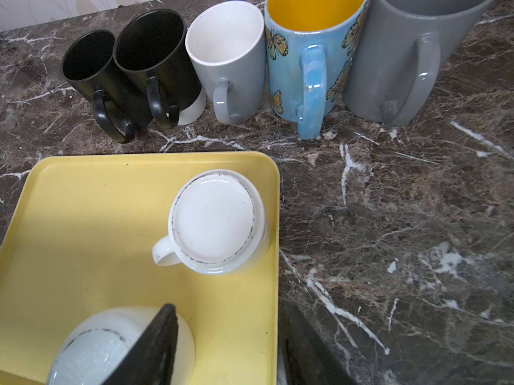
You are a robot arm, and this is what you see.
Given the wide grey cup at 412,34 and the handle at 311,111, the object closer to the gripper's fingertips is the handle.
The white mug at 217,238 and the black mug at 91,83 differ in distance from the gripper's fingertips, and the closer object is the white mug.
